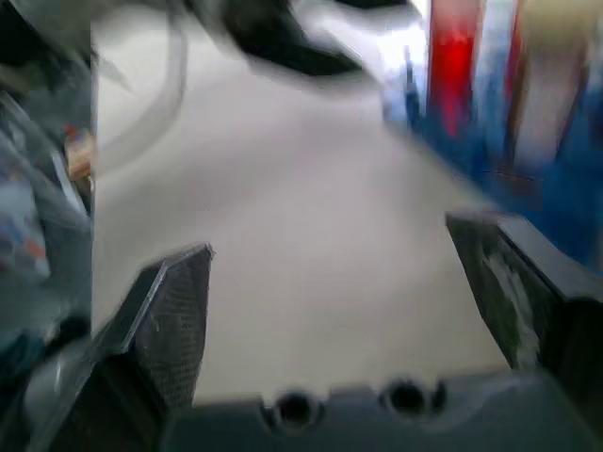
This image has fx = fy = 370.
[request] Which one is more distant from the lens: the point at (451, 97) or the point at (575, 21)?
[reply] point at (451, 97)
[request] Give the depth of the point at (582, 345) relative to the camera. In centimeters, please. Digits only.
[reply] 6
[request] am i right that the point at (26, 35) is further from camera than the point at (152, 353)
(yes/no)
[reply] yes
[request] Looking at this photo, what's the depth of the point at (545, 99) in centimeters? Digits only.
[reply] 15
[request] How far from the camera would you say the point at (99, 234) is in centimeters? Digits only.
[reply] 28
[request] Determine the distance from the point at (99, 234) to the point at (575, 21). In centimeters, please. Digits only.
[reply] 29
